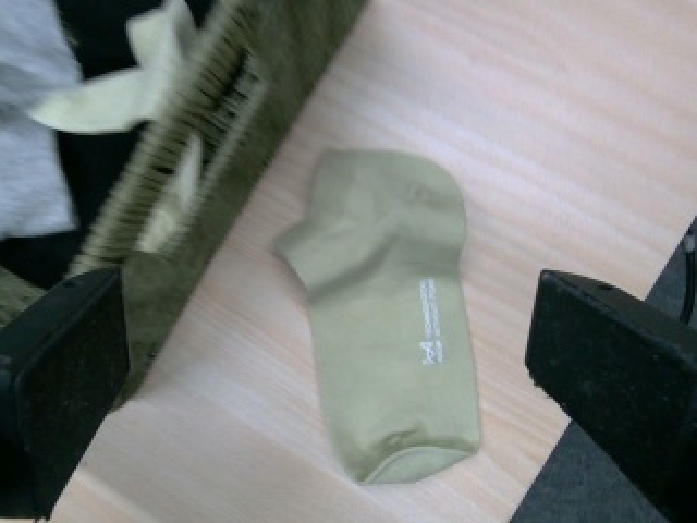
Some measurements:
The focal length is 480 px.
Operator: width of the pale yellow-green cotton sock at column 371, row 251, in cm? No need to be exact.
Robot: 8 centimeters.
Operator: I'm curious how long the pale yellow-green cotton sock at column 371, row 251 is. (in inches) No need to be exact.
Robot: 7 inches.
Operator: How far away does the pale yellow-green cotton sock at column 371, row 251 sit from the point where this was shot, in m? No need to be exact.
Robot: 0.23 meters.
